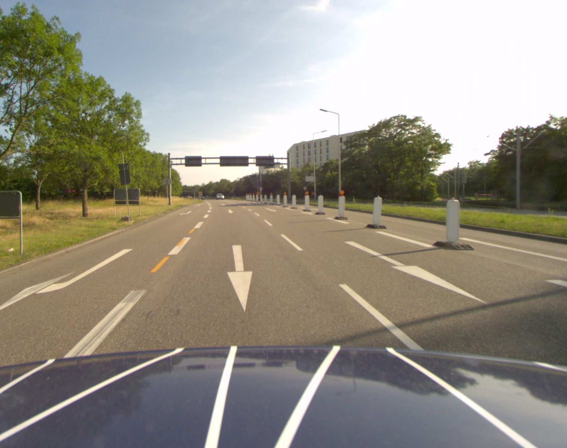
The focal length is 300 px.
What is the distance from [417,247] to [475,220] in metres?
5.59

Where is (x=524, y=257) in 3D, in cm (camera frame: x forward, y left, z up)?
(790, -525, -70)

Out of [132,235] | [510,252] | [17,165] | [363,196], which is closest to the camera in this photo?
[510,252]

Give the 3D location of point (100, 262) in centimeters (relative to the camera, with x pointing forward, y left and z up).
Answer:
(737, 480, -102)

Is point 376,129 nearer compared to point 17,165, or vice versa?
point 17,165

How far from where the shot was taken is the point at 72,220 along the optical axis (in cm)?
1686

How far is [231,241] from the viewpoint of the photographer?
1033 centimetres

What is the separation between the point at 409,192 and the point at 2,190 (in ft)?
170

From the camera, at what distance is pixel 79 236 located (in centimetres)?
1093

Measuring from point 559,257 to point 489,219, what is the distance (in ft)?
22.1

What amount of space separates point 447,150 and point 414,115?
7.20 meters

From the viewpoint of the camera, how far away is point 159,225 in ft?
52.1

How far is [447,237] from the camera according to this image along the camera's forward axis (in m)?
8.41

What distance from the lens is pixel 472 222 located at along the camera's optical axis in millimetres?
13267

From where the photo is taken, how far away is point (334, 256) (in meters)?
8.02

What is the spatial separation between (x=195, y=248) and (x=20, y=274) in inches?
175

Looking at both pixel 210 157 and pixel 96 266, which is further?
pixel 210 157

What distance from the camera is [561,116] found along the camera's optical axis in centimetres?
4033

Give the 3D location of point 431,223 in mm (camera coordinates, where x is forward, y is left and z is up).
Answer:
(14220, -6104, 107)

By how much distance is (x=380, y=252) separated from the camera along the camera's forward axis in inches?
334

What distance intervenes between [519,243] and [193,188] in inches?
1971

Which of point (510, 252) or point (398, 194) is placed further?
point (398, 194)

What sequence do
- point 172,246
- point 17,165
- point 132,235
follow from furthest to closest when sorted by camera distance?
point 17,165
point 132,235
point 172,246
